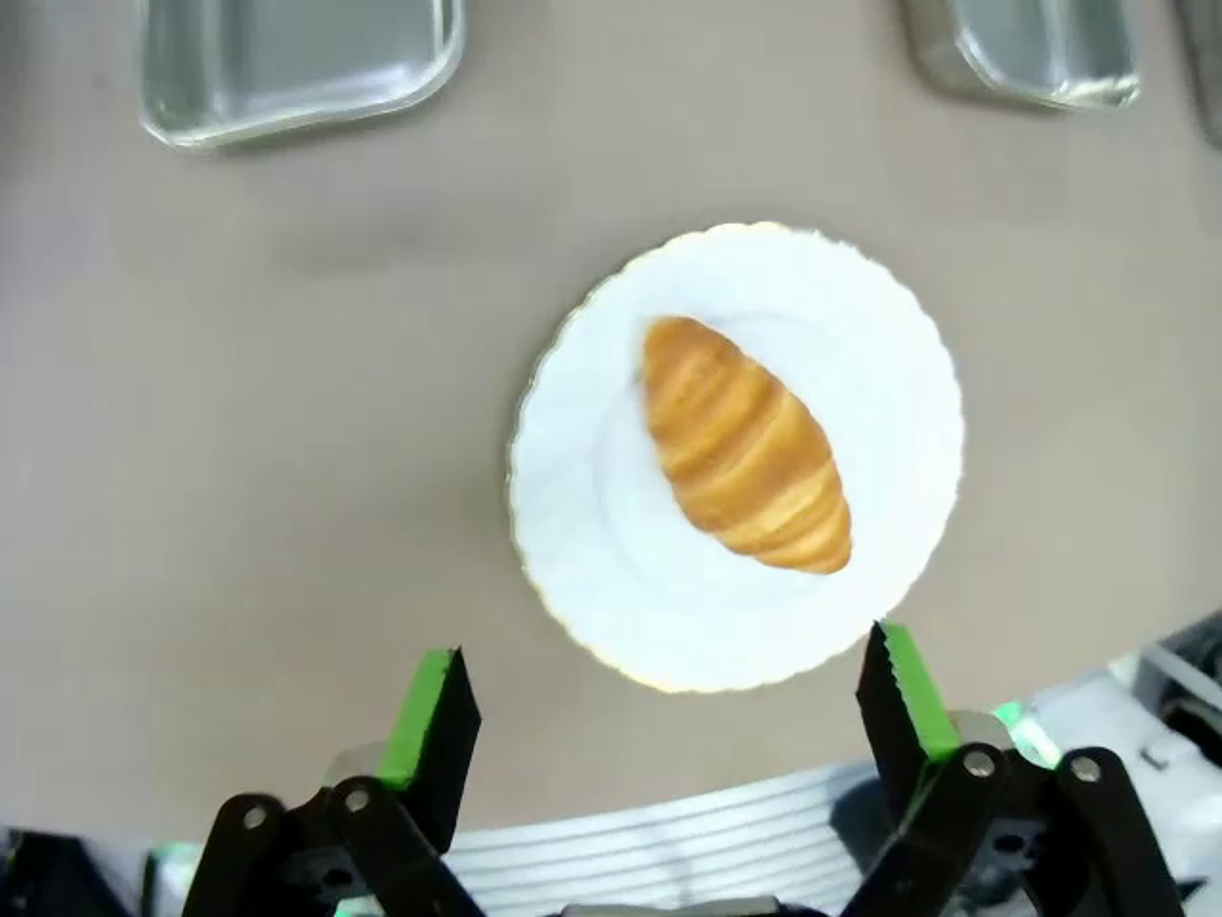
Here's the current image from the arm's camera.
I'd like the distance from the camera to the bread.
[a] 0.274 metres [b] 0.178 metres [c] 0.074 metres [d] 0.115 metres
[a]
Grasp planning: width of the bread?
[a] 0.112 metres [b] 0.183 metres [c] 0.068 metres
[c]
